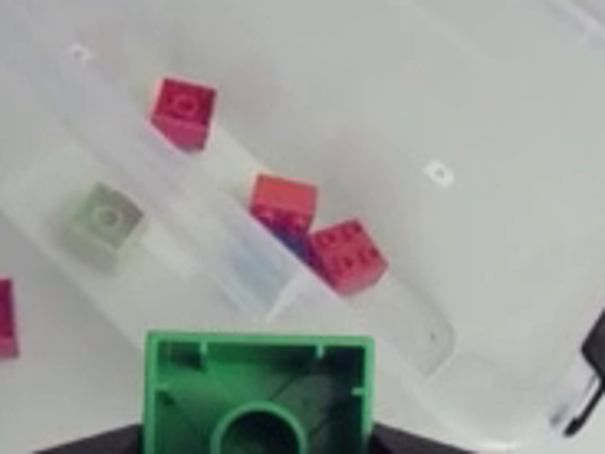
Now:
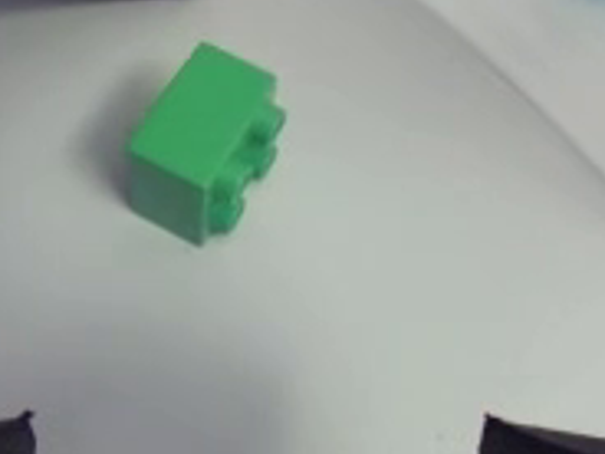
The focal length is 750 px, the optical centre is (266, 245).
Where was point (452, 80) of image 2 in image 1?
[127, 384]
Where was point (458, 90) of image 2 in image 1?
[130, 390]
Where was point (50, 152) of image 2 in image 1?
out of view
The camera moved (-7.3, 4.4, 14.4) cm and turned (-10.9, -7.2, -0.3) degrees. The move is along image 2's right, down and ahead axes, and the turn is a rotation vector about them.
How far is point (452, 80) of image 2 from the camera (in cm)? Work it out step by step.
Same point in image 1: (127, 384)
Lens distortion: too large to triangulate
Depth by eye: about 20.0 cm
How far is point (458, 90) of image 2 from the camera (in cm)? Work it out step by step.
Same point in image 1: (130, 390)
Lens distortion: too large to triangulate
Depth by eye: about 19.9 cm
